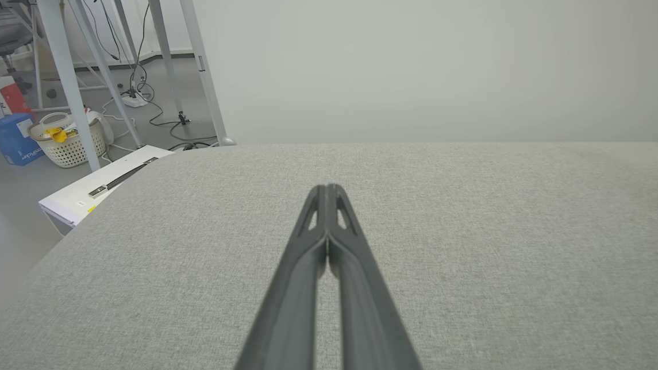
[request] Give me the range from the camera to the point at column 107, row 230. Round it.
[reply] 12 in.
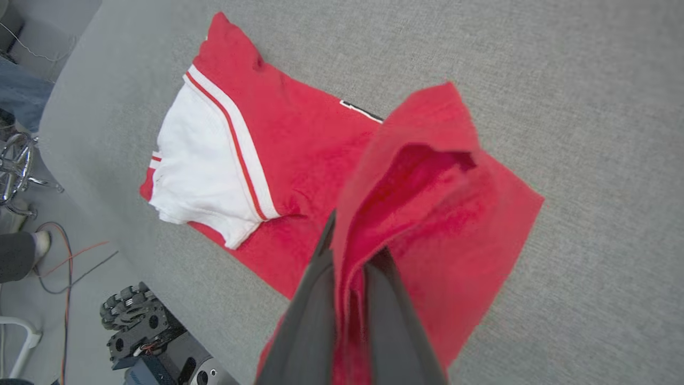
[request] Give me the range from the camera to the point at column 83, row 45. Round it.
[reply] 14 in.
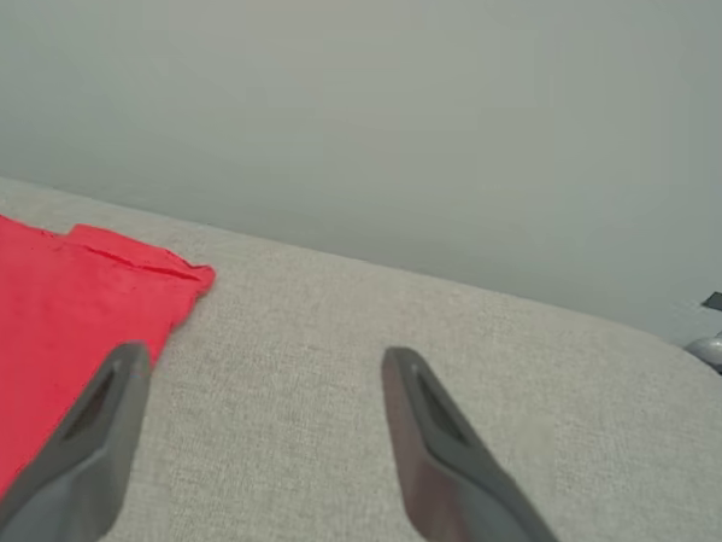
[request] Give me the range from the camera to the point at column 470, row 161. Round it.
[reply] 20 in.
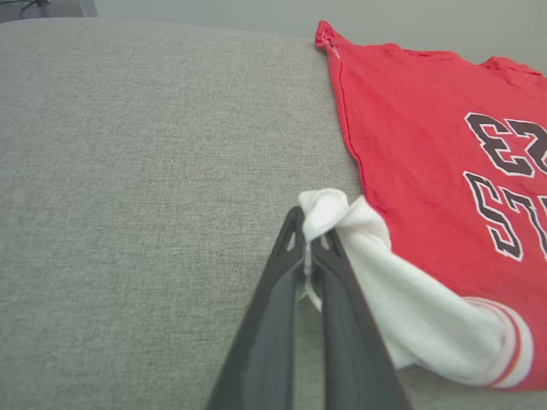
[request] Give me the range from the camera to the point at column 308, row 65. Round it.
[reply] 11 in.
